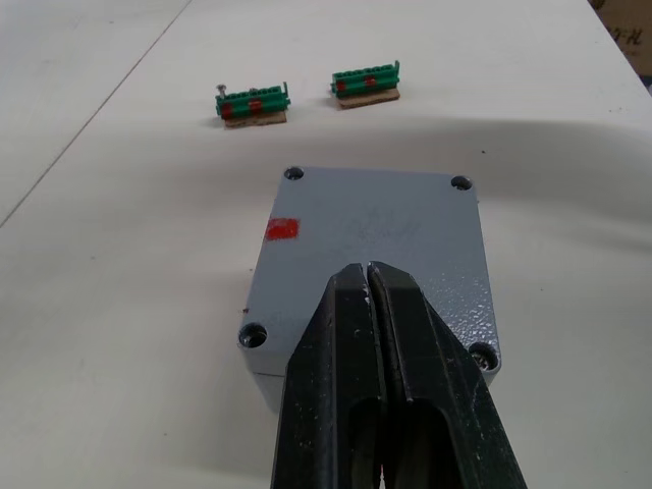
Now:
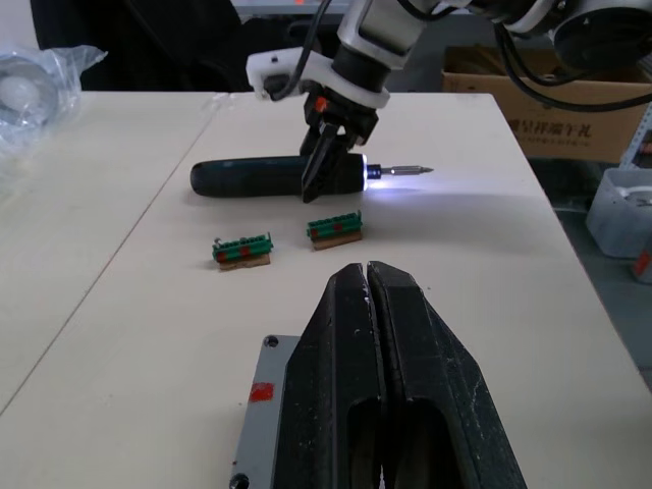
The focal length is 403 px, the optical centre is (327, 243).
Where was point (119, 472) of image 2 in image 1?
[101, 340]
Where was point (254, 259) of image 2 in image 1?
[266, 116]
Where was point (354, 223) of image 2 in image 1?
[389, 77]
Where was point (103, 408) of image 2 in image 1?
[81, 271]
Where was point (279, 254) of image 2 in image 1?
[297, 111]
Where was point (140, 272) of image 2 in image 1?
[127, 130]
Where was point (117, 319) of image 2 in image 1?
[100, 178]
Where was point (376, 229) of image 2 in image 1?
[416, 89]
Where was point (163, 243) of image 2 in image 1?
[156, 100]
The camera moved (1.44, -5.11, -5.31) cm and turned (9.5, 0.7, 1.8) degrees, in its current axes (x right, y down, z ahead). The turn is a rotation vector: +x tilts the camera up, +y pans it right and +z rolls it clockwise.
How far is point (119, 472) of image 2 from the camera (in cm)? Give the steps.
Same point in image 1: (101, 340)
Lens distortion: small
Without the rotation = (101, 340) rotated by (-9.5, -0.7, -1.8) degrees = (85, 423)
Parallax in y = 423 - 472 = -49 px
Pixels from centre = 423 - 243 = 180 px
Depth = (focal length * move down - pixels from centre * move ahead) / parallax = (403 * (-5.11) - 180 * (-5.31)) / (-49) = (-2059.33 - (-955.8)) / (-49) = -1103.53 / (-49) = 22.5 cm
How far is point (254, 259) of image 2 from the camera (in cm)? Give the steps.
Same point in image 1: (266, 116)
Lens distortion: small
Without the rotation = (266, 116) rotated by (-9.5, -0.7, -1.8) degrees = (260, 188)
Parallax in y = 188 - 259 = -71 px
Pixels from centre = 188 - 243 = -55 px
Depth = (focal length * move down - pixels from centre * move ahead) / parallax = (403 * (-5.11) - (-55) * (-5.31)) / (-71) = (-2059.33 - 292.05) / (-71) = -2351.38 / (-71) = 33.1 cm
